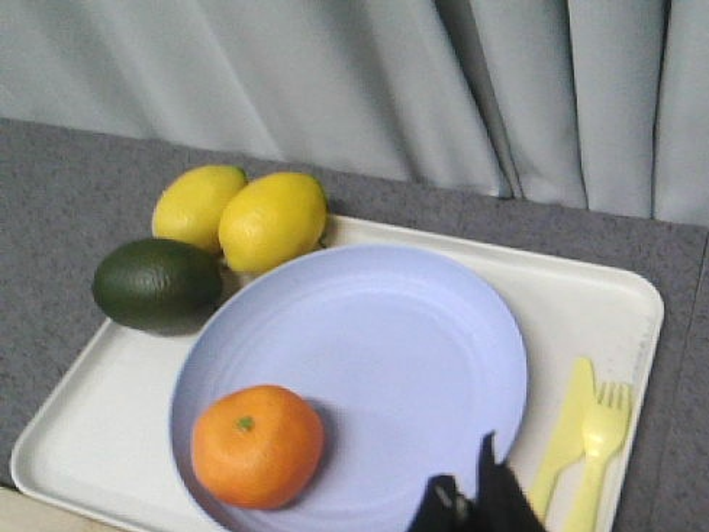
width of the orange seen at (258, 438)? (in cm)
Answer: 7.1
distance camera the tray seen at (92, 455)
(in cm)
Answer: 46.3
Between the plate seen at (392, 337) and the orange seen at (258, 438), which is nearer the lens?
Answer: orange
